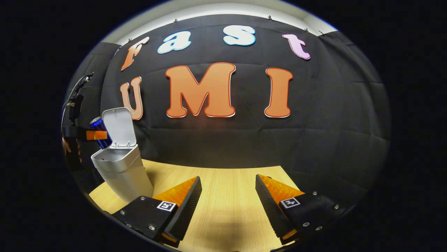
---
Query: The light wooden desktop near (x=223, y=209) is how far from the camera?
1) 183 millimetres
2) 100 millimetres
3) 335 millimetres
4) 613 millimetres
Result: 3) 335 millimetres
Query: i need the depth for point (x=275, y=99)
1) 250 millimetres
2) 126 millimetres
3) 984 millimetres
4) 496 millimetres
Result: 4) 496 millimetres
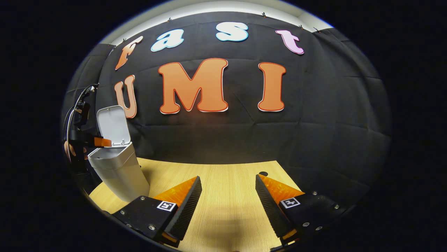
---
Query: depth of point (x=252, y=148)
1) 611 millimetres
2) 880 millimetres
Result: 1) 611 millimetres
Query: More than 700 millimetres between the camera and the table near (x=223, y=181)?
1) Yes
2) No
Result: 2) No
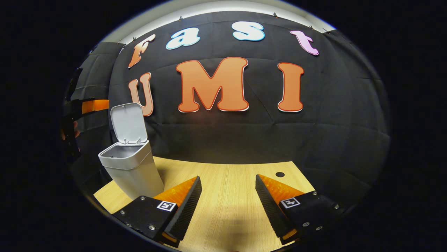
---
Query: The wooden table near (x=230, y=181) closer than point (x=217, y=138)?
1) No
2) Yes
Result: 2) Yes
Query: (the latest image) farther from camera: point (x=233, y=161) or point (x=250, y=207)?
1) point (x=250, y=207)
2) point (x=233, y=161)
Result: 2) point (x=233, y=161)
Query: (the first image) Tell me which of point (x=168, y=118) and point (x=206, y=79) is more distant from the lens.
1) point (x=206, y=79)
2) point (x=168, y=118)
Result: 2) point (x=168, y=118)
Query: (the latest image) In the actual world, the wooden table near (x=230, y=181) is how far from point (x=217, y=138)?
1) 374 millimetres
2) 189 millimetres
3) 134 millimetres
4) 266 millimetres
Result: 4) 266 millimetres
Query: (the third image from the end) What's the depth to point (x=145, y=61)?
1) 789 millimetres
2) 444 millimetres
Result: 2) 444 millimetres
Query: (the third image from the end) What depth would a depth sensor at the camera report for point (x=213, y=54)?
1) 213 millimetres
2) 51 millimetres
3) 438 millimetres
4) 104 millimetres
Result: 3) 438 millimetres
